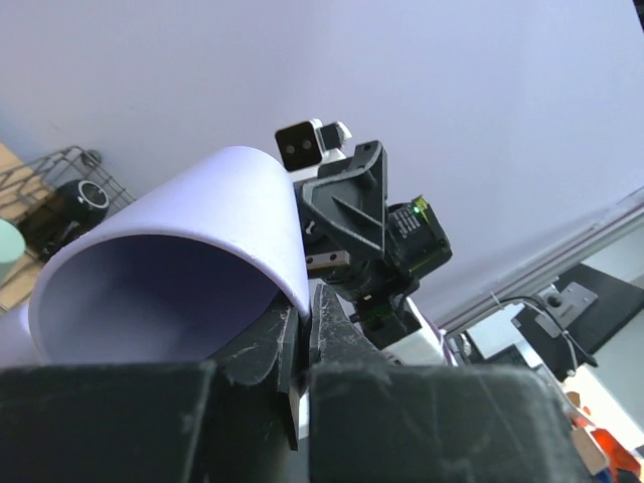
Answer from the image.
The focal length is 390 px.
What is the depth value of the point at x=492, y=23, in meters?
0.609 m.
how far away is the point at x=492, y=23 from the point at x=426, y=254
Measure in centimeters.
45.9 cm.
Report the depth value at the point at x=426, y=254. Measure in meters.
0.372 m.
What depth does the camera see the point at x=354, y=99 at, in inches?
26.1 in.
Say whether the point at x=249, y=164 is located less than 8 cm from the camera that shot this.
No.
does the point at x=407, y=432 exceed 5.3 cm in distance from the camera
No.
